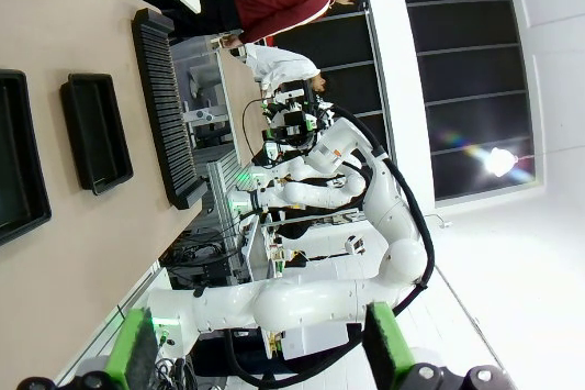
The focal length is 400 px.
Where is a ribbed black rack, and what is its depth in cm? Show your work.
Pixel: (186, 188)
Edges: (147, 9), (189, 207)
Size in pixels = √((189 − 147)² + (207 − 9)²) = 202 px
Actual size ≈ 49.9 cm
Depth = focal length × actual size / size in pixels = 400 × 49.9 / 202 = 98.8 cm
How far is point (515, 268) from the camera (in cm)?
350.1
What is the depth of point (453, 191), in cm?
507.9
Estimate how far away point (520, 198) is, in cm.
463.2
